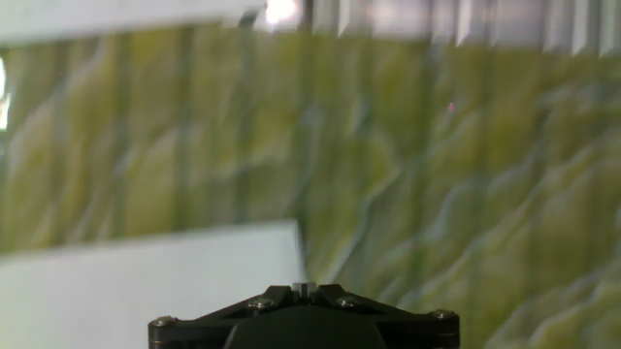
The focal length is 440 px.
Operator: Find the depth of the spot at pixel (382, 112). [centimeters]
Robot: About 27.5 centimeters.
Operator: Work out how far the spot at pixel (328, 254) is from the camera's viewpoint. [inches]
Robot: About 11.1 inches.
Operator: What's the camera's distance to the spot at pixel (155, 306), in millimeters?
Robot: About 277 millimeters.
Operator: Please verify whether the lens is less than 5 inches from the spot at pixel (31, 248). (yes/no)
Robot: No.
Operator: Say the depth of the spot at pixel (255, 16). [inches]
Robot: About 10.5 inches.
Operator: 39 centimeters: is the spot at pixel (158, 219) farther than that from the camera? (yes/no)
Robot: No.
